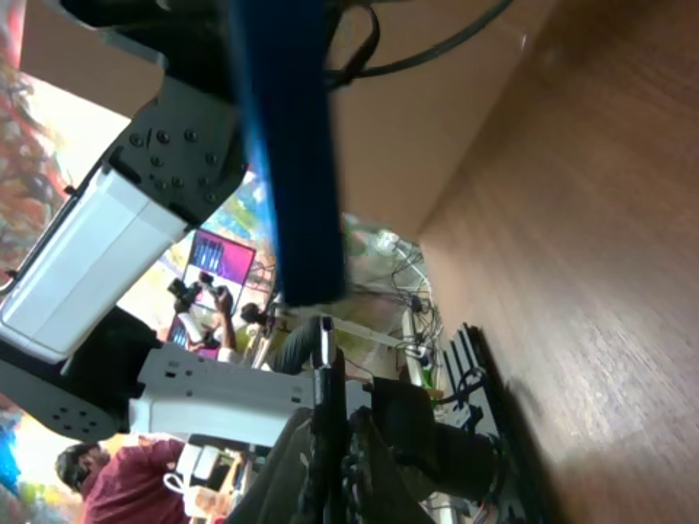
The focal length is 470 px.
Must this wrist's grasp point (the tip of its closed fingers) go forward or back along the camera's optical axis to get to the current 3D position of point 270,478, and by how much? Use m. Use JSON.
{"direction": "back", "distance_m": 0.030}

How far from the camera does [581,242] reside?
49.5 centimetres

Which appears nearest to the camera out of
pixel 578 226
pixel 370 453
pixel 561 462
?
pixel 370 453

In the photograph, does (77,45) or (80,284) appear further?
(77,45)

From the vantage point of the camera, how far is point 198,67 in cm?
21.5

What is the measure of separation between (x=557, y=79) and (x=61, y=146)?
8.135 ft

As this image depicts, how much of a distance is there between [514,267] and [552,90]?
264 millimetres

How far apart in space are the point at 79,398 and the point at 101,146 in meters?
2.406

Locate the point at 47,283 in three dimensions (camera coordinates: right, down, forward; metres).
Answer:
(-0.188, 0.013, 0.289)

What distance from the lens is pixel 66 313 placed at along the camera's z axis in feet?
0.997

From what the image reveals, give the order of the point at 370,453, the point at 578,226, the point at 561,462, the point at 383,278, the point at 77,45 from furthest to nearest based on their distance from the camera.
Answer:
the point at 383,278, the point at 77,45, the point at 578,226, the point at 561,462, the point at 370,453

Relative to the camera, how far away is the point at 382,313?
287.6cm

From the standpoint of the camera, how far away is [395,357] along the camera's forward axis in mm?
2790

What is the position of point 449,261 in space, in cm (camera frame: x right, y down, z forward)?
(16.2, -0.1, 77.3)

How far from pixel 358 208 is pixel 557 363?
0.532 metres

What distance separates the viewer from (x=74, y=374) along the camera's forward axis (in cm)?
34.1

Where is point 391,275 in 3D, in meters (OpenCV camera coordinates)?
(0.244, 0.081, 2.783)

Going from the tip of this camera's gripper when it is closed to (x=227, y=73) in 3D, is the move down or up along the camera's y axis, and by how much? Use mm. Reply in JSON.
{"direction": "up", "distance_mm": 122}

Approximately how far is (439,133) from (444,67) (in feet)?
0.364

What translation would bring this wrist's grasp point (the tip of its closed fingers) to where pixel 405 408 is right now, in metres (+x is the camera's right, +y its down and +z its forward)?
(0.051, 0.094, 0.321)

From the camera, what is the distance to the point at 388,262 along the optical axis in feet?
9.046

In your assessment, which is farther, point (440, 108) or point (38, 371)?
point (440, 108)

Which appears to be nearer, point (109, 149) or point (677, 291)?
point (109, 149)

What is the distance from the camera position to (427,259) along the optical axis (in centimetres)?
85.9

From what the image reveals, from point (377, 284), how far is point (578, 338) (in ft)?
7.732

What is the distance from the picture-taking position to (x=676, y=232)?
1.282ft

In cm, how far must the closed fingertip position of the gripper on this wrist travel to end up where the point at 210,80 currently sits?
17.9
